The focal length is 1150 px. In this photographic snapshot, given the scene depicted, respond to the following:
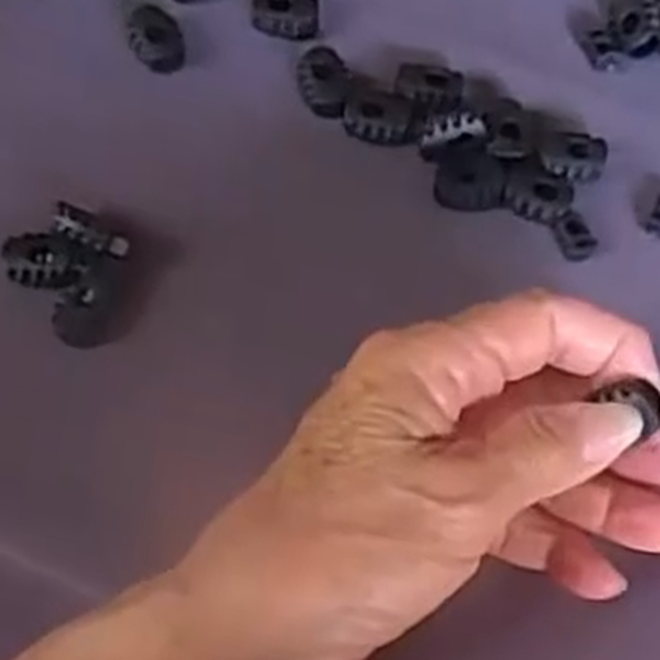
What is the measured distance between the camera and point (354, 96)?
0.385 metres

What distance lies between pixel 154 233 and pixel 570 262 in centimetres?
13.2

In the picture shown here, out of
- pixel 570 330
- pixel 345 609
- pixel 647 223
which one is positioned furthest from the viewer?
pixel 647 223

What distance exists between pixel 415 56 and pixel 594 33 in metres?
0.061

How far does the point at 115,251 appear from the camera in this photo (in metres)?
0.362

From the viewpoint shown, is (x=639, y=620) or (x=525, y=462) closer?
(x=525, y=462)

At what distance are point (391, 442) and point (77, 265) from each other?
0.143 metres

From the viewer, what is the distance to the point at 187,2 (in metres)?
0.414

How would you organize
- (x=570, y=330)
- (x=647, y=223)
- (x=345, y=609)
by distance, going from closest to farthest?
(x=345, y=609) < (x=570, y=330) < (x=647, y=223)

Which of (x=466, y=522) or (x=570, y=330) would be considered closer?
(x=466, y=522)

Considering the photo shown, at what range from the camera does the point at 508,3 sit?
0.417 metres

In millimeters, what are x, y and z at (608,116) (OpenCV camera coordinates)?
(91, -69, 390)

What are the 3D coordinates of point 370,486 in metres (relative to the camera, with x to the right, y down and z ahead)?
(0.009, 0.035, 0.258)

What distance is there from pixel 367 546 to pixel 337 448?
0.080ft

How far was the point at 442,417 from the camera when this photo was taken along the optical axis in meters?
0.278

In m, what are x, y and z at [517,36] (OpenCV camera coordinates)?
(0.064, -0.099, 0.407)

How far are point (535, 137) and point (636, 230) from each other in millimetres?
44

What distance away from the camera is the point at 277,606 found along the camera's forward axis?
0.827 ft

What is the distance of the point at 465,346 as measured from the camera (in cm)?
28.4

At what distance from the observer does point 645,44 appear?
0.400m

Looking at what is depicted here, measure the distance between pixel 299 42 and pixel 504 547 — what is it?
0.620 ft

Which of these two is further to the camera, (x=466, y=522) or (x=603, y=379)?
(x=603, y=379)

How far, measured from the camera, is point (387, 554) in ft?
0.838
